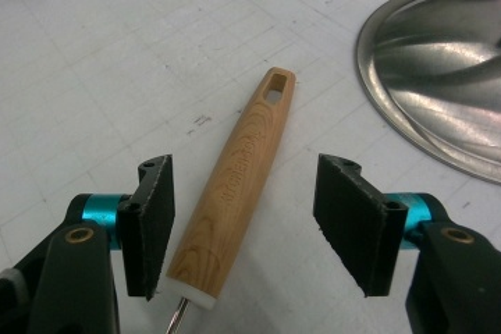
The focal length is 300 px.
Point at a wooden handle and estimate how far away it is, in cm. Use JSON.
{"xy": [206, 251], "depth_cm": 11.3}
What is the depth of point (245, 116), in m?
0.149
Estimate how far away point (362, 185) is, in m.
0.072
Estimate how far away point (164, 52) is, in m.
0.191
